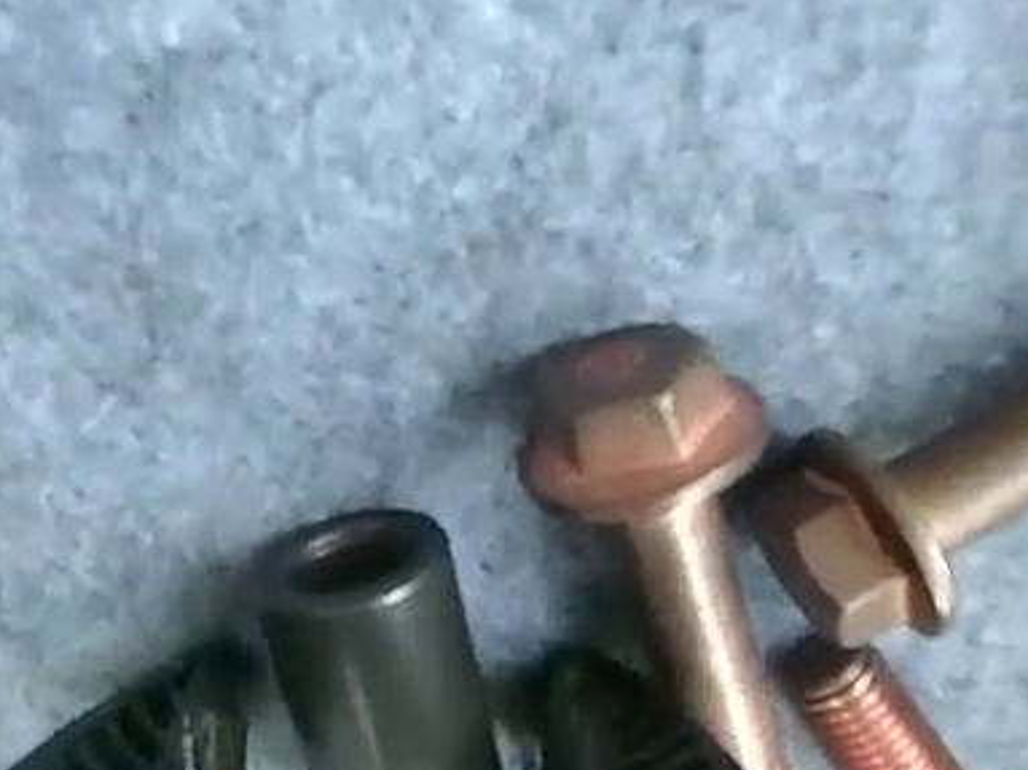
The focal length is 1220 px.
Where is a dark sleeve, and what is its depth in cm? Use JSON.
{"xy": [382, 715], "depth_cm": 11.9}
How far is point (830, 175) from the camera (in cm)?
11.5
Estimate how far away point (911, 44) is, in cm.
11.1
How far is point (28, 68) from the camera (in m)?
0.106
